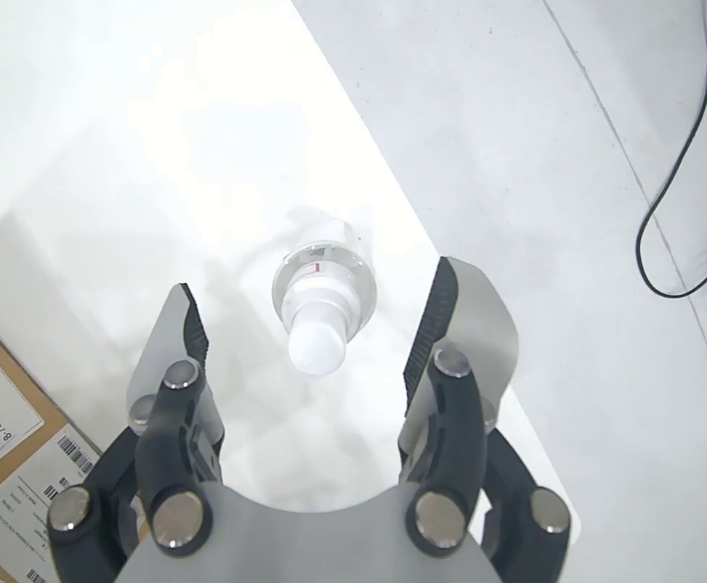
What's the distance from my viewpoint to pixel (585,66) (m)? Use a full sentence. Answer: Pixel (585,66) lies at roughly 0.686 meters from the camera.
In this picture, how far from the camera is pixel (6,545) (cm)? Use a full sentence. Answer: From where the picture was taken, pixel (6,545) is about 18.2 centimeters away.
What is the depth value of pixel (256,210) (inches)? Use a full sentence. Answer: Along the camera's viewing axis, pixel (256,210) is 8.1 inches out.
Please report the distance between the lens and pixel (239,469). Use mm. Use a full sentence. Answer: The camera is separated from pixel (239,469) by 272 millimeters.
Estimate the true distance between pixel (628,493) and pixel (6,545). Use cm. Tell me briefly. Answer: Straight-line distance, pixel (628,493) to pixel (6,545): 134.8 centimeters.
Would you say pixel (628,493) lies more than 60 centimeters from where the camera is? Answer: Yes
